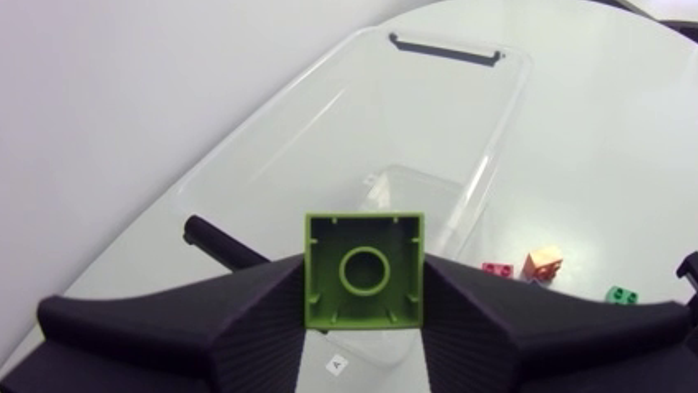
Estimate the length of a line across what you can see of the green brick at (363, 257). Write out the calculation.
Actual size ≈ 3.2 cm
Edge pixels: (363, 214), (363, 329)
Size in the image = 329 − 214 = 115 px
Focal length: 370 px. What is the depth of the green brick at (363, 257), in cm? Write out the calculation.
Distance from the camera = focal length × actual size ÷ size in the image = 370 × 3.2 ÷ 115 = 10.3 cm
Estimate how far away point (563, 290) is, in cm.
31.9
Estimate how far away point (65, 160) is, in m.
0.373
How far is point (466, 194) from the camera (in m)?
0.209
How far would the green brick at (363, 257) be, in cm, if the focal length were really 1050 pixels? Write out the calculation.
Distance from the camera = focal length × actual size ÷ size in the image = 1050 × 3.2 ÷ 115 = 29.2 cm
